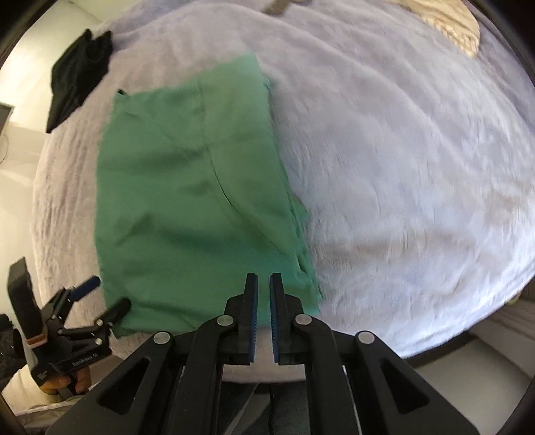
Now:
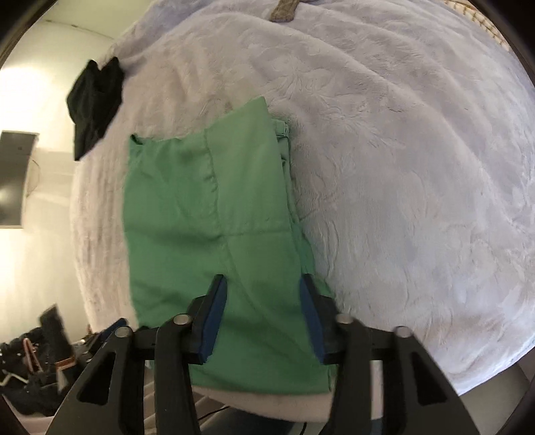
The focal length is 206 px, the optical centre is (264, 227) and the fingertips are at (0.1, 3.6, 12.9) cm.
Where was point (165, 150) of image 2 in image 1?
[153, 97]
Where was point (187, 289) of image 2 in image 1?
[160, 209]
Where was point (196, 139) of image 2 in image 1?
[189, 82]
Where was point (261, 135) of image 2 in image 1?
[251, 76]
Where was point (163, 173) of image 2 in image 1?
[150, 113]
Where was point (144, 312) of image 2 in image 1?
[109, 255]
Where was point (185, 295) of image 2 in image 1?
[157, 218]
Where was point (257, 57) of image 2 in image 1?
[247, 36]
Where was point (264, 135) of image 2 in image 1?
[253, 77]
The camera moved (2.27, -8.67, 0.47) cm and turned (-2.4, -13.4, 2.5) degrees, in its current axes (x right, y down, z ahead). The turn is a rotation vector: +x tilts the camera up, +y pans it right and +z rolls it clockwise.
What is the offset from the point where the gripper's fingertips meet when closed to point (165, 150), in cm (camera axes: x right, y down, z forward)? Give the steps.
In image 1: (153, 97)
Lens distortion: too large to triangulate
Estimated depth ≈ 23.2 cm
Right of the camera ≈ -12.9 cm
Down from the camera ≈ -10.0 cm
Offset = (right, down, depth) - fingertips = (-12.9, -10.0, 23.2) - (0.1, 3.6, 12.9) = (-13.0, -13.6, 10.3) cm
Is that point where the fingertips would close? no
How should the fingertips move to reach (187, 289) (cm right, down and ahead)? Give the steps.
In image 1: (160, 209)
Lens distortion: too large to triangulate
Estimated depth ≈ 20.4 cm
Right of the camera ≈ -8.3 cm
Down from the camera ≈ 6.8 cm
Offset = (right, down, depth) - fingertips = (-8.3, 6.8, 20.4) - (0.1, 3.6, 12.9) = (-8.4, 3.2, 7.5) cm
Is that point where the fingertips would close? no
